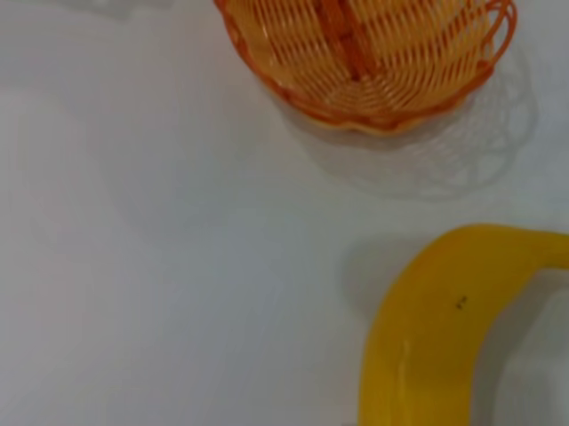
[request] The surface at (519, 333) — depth? Use cm.
[reply] Approx. 21.2 centimetres.
[request] How far away from the viewer does the surface at (120, 148) sit? Use cm.
[reply] Approx. 25.3 centimetres.
[request] does the camera sit more than 12 centimetres from the surface at (183, 66)
Answer yes or no.
[reply] Yes.
[request] need distance the surface at (206, 413) to the surface at (44, 194)
Use cm.
[reply] Approx. 12.2 centimetres.
